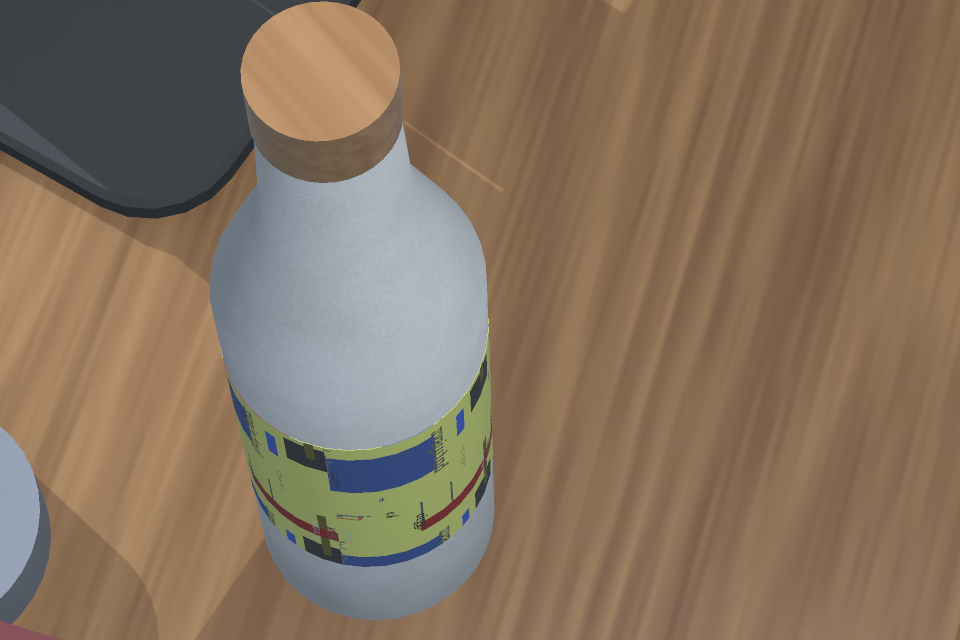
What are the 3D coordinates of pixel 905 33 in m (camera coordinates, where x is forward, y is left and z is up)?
(0.832, -0.117, 0.079)

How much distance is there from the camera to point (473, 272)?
64.3 centimetres

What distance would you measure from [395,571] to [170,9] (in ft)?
0.610

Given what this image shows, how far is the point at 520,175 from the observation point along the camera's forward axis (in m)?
0.815

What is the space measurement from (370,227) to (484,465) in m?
0.137

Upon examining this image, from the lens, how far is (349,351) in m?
0.625

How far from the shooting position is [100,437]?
2.577ft

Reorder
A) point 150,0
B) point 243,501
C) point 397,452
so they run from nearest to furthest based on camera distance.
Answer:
point 397,452, point 243,501, point 150,0

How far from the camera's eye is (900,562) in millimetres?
768

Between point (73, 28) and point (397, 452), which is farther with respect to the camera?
point (73, 28)

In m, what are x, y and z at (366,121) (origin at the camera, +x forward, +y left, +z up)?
(0.561, 0.021, 0.037)

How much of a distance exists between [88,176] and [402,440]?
0.183 m

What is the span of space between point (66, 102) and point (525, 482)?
164 millimetres

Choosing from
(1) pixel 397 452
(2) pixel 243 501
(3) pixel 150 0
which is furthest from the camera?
(3) pixel 150 0

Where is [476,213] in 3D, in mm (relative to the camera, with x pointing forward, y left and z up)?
(811, 1, 29)

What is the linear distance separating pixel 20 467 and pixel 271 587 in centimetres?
7.0

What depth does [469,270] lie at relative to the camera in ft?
2.101

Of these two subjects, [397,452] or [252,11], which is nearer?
[397,452]

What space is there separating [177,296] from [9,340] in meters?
0.046

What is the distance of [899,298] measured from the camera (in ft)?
2.619

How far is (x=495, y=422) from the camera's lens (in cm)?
78.6

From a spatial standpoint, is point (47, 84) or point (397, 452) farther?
point (47, 84)

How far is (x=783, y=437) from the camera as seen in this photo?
783 millimetres
